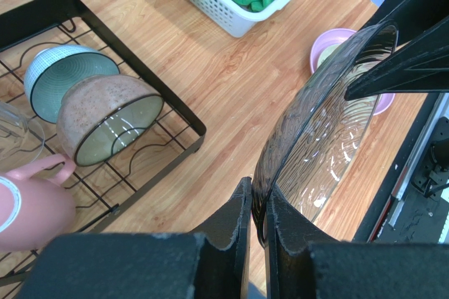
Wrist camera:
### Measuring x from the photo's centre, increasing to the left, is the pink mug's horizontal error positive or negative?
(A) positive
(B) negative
A

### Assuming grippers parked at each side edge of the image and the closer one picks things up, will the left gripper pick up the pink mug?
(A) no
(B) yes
B

